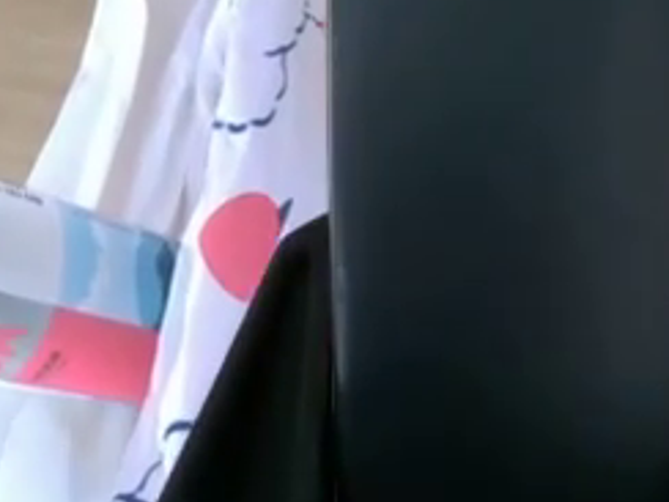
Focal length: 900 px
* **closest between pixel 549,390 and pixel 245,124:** pixel 549,390
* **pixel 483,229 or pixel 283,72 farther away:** pixel 283,72
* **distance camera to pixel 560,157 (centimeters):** 8.2
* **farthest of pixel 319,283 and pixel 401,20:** pixel 319,283
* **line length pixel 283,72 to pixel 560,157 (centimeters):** 15.7
